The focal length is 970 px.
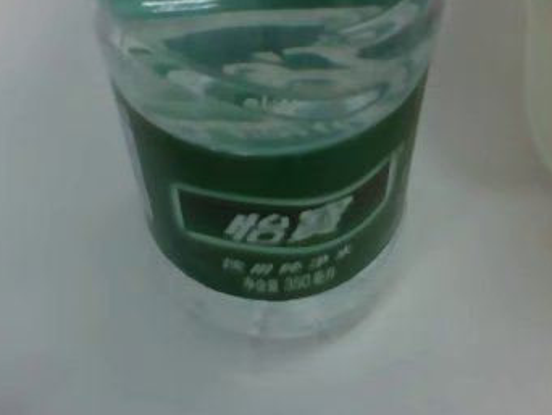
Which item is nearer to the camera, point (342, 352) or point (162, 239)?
point (162, 239)

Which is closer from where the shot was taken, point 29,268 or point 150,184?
point 150,184

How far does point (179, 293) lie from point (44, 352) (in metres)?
0.037

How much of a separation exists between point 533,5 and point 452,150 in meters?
0.041

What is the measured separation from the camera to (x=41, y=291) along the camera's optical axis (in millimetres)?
240

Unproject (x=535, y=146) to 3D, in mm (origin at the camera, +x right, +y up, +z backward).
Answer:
(68, 16, -261)

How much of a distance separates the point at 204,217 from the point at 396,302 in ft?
0.239

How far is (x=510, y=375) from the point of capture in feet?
0.744

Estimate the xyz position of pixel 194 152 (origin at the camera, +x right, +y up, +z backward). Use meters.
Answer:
(-0.014, 0.009, -0.164)

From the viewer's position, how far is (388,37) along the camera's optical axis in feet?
0.494

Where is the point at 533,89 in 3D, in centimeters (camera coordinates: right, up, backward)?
(6.8, 3.1, -26.2)

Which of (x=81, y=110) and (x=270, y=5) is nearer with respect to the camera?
(x=270, y=5)

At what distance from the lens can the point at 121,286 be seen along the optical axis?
9.47 inches

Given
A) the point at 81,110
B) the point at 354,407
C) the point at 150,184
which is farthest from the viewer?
the point at 81,110

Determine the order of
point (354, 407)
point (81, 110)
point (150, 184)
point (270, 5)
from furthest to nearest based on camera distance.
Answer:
1. point (81, 110)
2. point (354, 407)
3. point (150, 184)
4. point (270, 5)

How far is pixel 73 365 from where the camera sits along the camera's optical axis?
230 millimetres

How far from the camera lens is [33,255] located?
0.806 feet

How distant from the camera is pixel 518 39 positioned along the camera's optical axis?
0.280 m

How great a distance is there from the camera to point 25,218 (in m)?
0.252

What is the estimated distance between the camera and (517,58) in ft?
0.908
